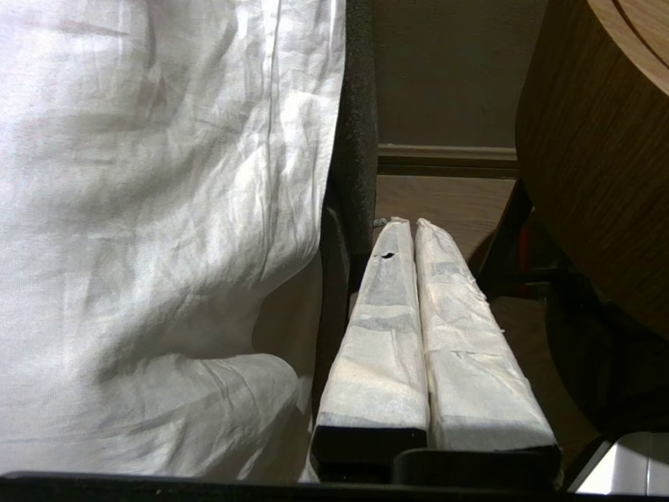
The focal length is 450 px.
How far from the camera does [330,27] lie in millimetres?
236

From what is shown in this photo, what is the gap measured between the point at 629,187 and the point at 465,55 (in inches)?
18.87

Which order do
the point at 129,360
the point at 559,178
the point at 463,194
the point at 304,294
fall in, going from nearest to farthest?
1. the point at 129,360
2. the point at 559,178
3. the point at 304,294
4. the point at 463,194

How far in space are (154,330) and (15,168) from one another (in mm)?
65

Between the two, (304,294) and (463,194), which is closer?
(304,294)

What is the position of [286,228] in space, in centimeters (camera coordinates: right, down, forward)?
(-2.3, -1.1, 22.4)

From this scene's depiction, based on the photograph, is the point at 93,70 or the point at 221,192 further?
the point at 221,192

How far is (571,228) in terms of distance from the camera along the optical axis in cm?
31.9

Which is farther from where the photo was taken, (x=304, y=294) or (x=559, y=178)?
(x=304, y=294)

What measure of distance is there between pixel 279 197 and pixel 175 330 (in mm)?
82

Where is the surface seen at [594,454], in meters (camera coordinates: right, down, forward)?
(0.276, 0.217, 0.456)

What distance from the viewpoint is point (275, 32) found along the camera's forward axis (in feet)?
0.762

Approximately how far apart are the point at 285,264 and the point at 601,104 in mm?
194

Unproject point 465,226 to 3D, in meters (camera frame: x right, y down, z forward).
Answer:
(0.255, -0.049, 0.867)

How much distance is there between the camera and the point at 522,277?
74.3cm

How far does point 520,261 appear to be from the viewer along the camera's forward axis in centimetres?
76.1

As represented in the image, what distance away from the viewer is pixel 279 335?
1.086ft

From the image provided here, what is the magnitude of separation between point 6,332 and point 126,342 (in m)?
0.032

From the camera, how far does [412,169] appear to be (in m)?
0.906

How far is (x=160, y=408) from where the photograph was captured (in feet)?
0.541

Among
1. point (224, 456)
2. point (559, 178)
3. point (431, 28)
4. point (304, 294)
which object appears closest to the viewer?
point (224, 456)

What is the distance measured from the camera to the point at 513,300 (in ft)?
2.489

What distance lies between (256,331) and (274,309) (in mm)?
38
